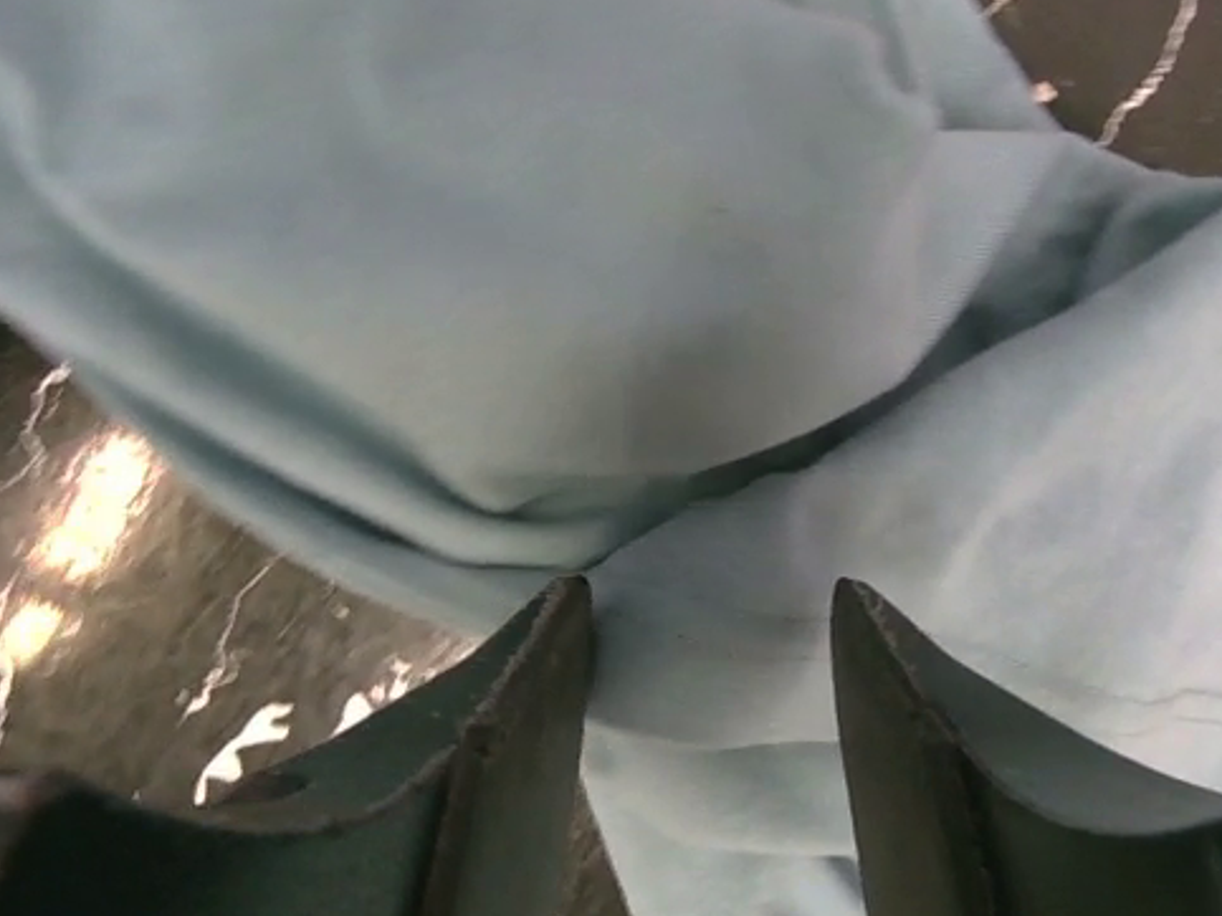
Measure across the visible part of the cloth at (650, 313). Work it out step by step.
Real span ≈ 16.1 cm
Edge pixels: (360, 588), (973, 10)
Span in pixels = √((973 - 360)² + (588 - 10)²) = 843 px
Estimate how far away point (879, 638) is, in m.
0.119
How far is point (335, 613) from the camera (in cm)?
21.4
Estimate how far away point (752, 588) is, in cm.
15.4
